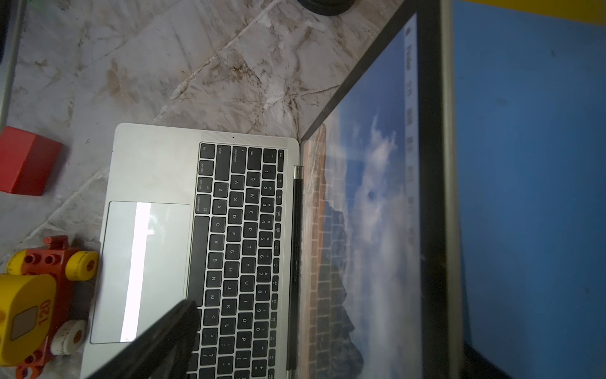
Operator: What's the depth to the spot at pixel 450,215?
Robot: 6.5 cm
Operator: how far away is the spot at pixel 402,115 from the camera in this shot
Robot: 8.7 cm
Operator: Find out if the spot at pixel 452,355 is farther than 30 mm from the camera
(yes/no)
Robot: yes
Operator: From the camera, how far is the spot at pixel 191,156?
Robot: 25.5 cm
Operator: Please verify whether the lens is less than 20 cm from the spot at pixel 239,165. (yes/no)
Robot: no
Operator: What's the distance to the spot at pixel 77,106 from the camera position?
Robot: 24.6 cm
